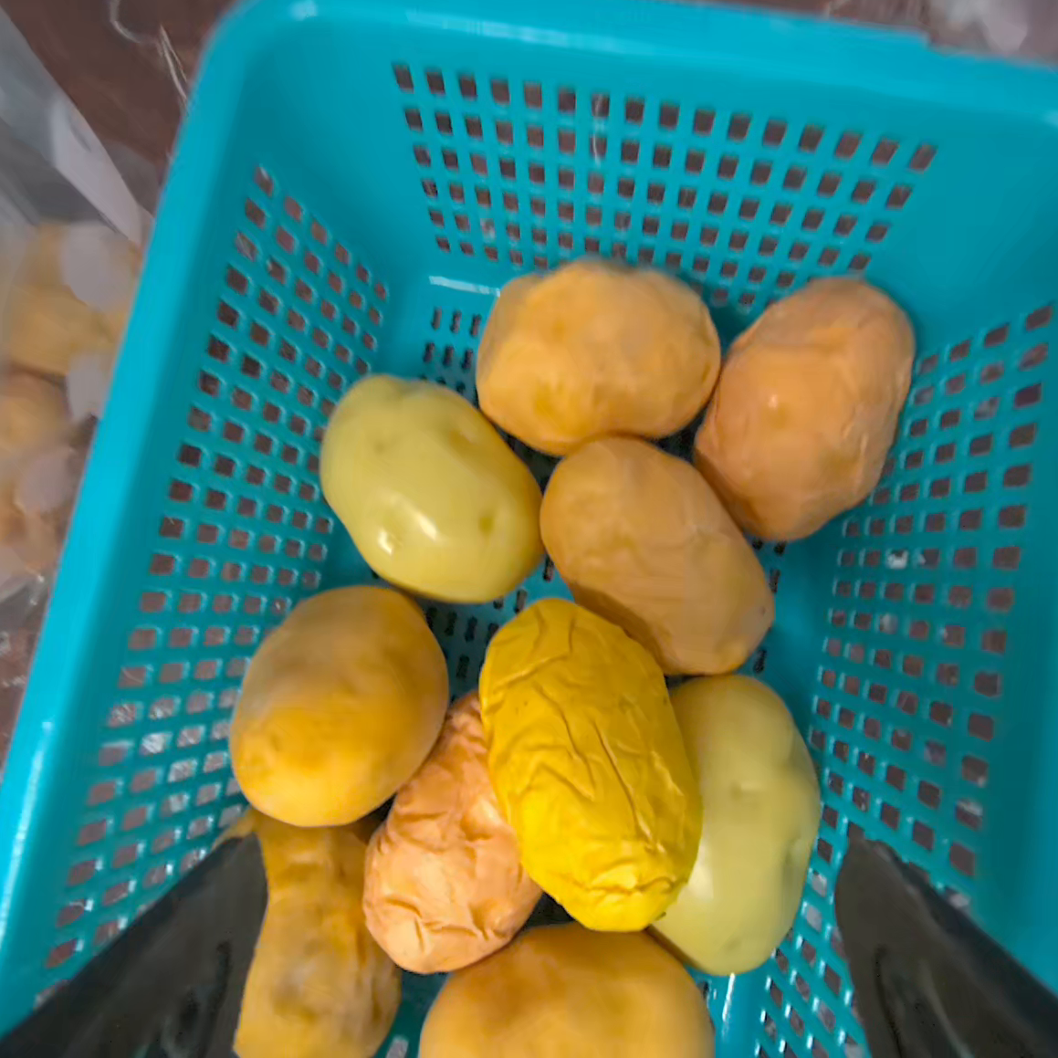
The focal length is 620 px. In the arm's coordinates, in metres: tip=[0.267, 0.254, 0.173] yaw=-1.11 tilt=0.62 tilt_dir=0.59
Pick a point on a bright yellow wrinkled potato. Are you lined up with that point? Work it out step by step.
Bright yellow wrinkled potato: pixel (584, 763)
Going straight down, the gripper lands at: (572, 763)
Offset right in the image ≈ 0.003 m
Offset up in the image ≈ 0.000 m
Image right, in the arm's axes = (cos(yaw), sin(yaw)) = (cos(-1.11), sin(-1.11)) = (0.445, -0.896)
Image up, in the arm's axes = (-sin(yaw), cos(yaw)) = (0.896, 0.445)
Move = offset right * image right + offset up * image up = 0.003 * (0.445, -0.896) + 0.000 * (0.896, 0.445) = (0.001, -0.003) m
Goal = tip + move = (0.267, 0.254) + (0.001, -0.003) = (0.268, 0.251) m
Length of the move = sqrt(0.001^2 + (-0.003)^2) = 0.003 m
Lined up (within 0.02 m)? 0.003 < 0.02, so yes
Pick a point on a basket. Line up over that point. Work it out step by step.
Basket: pixel (637, 17)
Going straight down, the gripper lands at: (572, 763)
Offset right in the image ≈ 0.020 m
Offset up in the image ≈ 0.189 m
Image right, in the arm's axes = (cos(yaw), sin(yaw)) = (cos(-1.11), sin(-1.11)) = (0.445, -0.896)
Image up, in the arm's axes = (-sin(yaw), cos(yaw)) = (0.896, 0.445)
Move = offset right * image right + offset up * image up = 0.020 * (0.445, -0.896) + 0.189 * (0.896, 0.445) = (0.178, 0.066) m
Goal = tip + move = (0.267, 0.254) + (0.178, 0.066) = (0.445, 0.320) m
Length of the move = sqrt(0.178^2 + 0.066^2) = 0.190 m
Lined up before moving (within 0.02 m)? 0.190 >= 0.02, so no
